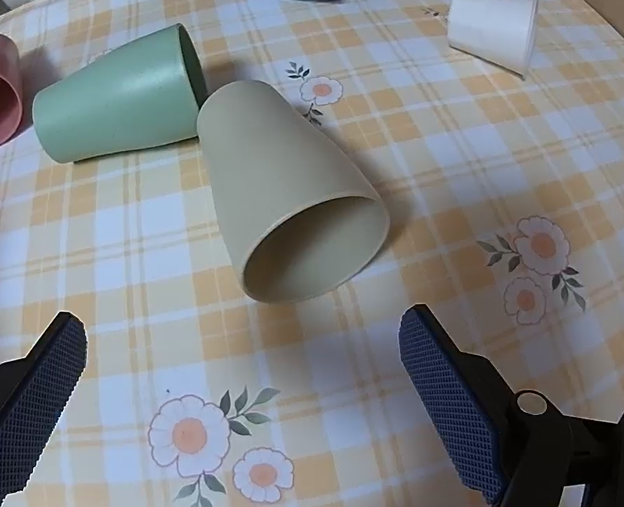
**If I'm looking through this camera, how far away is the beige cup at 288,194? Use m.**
~0.164 m

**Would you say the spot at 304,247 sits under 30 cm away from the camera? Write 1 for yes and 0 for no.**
1

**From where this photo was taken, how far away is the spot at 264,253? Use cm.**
~21.0 cm

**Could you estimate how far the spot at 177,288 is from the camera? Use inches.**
~8.7 in

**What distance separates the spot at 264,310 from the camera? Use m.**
~0.215 m

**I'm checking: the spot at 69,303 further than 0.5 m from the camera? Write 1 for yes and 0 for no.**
0

